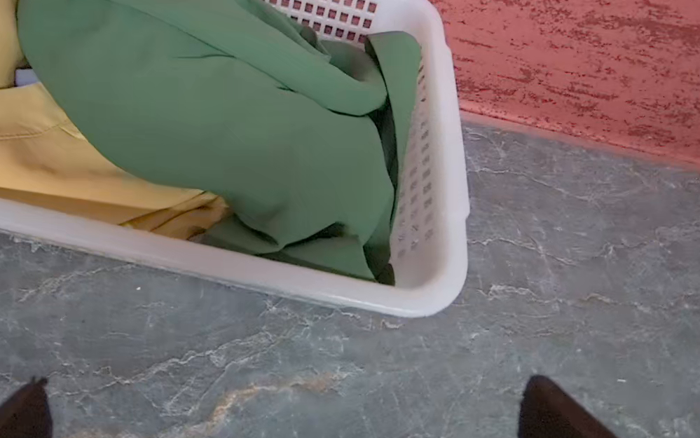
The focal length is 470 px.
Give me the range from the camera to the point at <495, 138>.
Around 48.3 cm
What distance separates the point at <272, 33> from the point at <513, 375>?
Around 27.6 cm
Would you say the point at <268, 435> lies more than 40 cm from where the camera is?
No
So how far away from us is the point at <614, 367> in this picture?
Around 39.9 cm
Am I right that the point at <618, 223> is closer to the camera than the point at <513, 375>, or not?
No
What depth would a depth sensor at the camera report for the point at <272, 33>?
Around 27.1 cm
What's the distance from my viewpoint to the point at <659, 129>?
Around 53.2 cm
